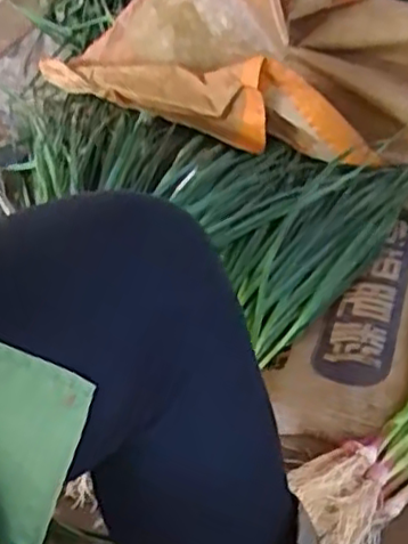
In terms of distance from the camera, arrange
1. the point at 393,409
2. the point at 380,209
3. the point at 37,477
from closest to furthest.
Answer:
the point at 37,477 → the point at 393,409 → the point at 380,209

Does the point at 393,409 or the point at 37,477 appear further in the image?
the point at 393,409

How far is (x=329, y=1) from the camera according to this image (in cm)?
115.2

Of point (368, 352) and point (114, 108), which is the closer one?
point (368, 352)

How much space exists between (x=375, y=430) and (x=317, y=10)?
72.9 centimetres

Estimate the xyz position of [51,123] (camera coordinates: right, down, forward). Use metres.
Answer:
(-0.249, -0.243, 1.238)

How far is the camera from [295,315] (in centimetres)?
86.8

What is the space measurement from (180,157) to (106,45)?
39.2 centimetres

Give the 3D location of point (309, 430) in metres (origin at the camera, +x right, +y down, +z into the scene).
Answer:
(0.112, 0.169, 0.778)

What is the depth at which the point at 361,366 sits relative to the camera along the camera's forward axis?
0.814m

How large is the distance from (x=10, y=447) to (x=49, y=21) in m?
1.267

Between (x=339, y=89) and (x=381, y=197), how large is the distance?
194 mm

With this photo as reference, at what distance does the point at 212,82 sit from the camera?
3.576 ft

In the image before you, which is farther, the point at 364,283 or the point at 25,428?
the point at 364,283

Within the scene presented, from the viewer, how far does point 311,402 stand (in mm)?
777

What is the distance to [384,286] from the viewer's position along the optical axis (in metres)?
0.910

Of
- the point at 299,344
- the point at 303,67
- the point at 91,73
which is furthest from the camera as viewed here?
the point at 91,73

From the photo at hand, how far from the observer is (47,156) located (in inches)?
40.35

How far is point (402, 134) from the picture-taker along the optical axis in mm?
1076

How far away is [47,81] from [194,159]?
403 millimetres

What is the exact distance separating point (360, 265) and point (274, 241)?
0.375 ft

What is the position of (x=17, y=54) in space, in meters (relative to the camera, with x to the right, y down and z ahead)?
(-0.350, -0.409, 1.426)

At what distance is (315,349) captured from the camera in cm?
84.4
